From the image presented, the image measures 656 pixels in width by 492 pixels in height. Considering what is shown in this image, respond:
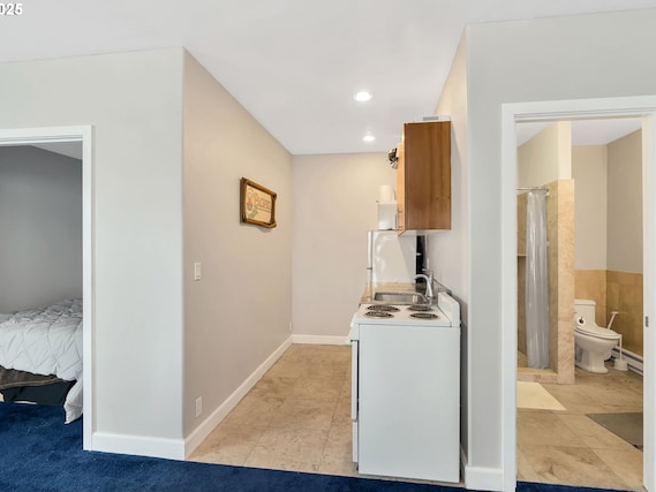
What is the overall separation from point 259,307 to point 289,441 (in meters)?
1.45

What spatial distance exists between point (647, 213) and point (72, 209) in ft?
19.5

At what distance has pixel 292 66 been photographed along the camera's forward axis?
7.87 ft

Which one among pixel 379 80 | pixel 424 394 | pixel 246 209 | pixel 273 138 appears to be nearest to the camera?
pixel 424 394

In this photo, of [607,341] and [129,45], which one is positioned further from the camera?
[607,341]

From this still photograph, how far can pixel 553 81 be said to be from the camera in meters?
1.83

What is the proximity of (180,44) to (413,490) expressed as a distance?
290 cm

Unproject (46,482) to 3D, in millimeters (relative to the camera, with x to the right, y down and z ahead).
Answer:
(-1577, 1329, 2015)

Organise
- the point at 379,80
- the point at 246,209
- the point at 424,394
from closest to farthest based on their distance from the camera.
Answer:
the point at 424,394, the point at 379,80, the point at 246,209

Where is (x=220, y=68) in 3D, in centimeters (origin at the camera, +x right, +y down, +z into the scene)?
(-74, -123, 244)

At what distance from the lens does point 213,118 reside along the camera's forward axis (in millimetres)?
2562

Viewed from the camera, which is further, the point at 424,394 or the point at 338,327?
the point at 338,327

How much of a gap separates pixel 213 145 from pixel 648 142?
264 centimetres

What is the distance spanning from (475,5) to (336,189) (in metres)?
3.04

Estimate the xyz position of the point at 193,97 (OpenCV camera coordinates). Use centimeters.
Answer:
(-87, -96, 228)

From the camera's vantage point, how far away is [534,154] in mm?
3788

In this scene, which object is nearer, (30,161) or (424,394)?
(424,394)

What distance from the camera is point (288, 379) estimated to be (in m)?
3.50

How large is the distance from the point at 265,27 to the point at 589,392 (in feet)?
12.6

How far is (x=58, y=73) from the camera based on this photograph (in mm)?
2325

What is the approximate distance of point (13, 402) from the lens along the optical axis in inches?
119

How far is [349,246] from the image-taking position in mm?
4653

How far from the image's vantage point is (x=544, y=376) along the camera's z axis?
3.32 m
